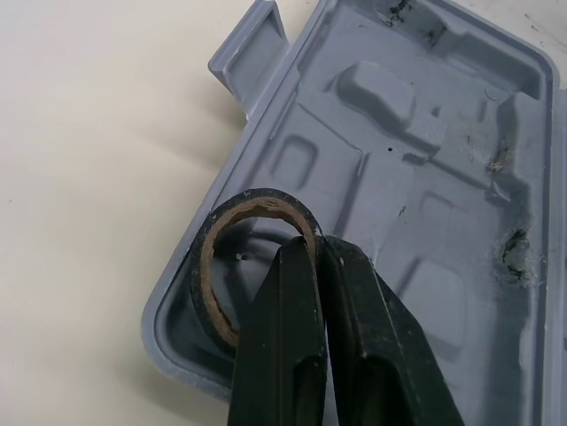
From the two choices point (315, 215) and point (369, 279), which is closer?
point (369, 279)

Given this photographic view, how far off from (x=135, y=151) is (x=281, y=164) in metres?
0.055

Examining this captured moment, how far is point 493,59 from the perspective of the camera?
0.179 m

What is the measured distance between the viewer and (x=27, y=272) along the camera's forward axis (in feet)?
0.352

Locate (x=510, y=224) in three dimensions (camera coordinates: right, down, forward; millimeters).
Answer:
(94, 5, 142)

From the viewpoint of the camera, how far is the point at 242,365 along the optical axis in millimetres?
60

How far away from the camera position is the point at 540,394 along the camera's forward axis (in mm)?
107

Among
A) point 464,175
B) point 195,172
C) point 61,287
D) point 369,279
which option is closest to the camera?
point 369,279

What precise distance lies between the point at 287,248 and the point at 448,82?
0.144 metres

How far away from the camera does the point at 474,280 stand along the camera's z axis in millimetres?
136

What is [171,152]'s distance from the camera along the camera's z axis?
0.133m

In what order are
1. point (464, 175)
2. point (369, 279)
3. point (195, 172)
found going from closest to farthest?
point (369, 279), point (195, 172), point (464, 175)

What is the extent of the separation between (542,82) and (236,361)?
0.651 feet

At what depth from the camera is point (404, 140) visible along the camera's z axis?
0.481 feet

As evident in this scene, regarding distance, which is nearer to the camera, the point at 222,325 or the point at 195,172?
the point at 222,325

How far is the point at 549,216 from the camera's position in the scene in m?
0.137

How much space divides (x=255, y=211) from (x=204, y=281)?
0.082 ft

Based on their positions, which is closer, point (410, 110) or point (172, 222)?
point (172, 222)

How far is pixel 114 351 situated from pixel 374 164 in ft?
0.355

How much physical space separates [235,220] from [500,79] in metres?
0.170

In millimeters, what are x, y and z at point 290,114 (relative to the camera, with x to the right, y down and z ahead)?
(3, -40, 141)

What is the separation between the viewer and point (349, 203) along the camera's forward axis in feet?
0.413

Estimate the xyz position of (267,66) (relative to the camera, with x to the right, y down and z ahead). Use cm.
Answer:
(-0.6, -5.4, 12.8)
